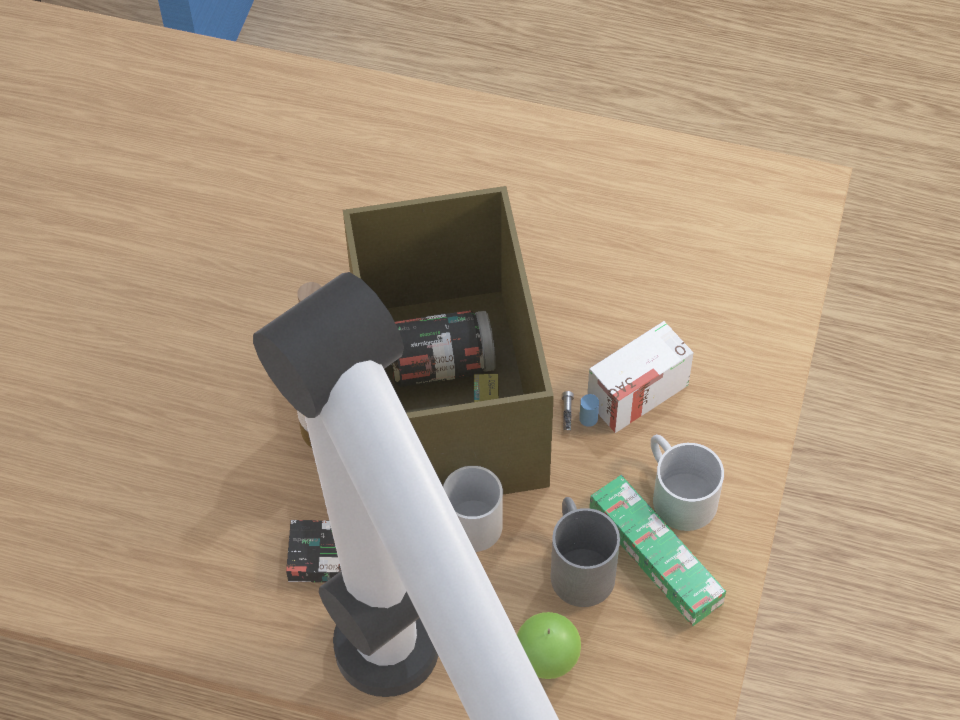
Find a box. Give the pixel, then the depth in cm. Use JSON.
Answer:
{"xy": [640, 376], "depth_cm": 238.7}

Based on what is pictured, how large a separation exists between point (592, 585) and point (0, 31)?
1.22 meters

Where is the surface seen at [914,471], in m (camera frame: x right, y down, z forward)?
(0.769, 0.197, 3.459)

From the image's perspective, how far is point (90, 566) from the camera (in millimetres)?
2347

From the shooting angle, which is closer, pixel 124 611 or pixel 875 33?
pixel 124 611

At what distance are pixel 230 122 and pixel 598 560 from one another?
2.726ft

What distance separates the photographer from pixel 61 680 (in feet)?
10.72

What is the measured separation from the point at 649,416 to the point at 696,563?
229mm

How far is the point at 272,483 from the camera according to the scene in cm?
240.4

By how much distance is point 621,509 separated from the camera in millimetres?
2338

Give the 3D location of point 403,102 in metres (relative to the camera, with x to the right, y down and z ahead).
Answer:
(-0.106, -0.358, 2.717)

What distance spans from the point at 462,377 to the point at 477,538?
0.23m

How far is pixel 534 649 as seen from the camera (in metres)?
2.22

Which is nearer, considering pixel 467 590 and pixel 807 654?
pixel 467 590

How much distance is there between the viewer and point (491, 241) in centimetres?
244.7

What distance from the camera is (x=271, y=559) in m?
2.35

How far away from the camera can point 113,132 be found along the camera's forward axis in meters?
2.69

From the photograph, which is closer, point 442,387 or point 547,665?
point 547,665

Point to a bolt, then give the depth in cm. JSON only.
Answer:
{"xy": [567, 410], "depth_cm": 244.0}
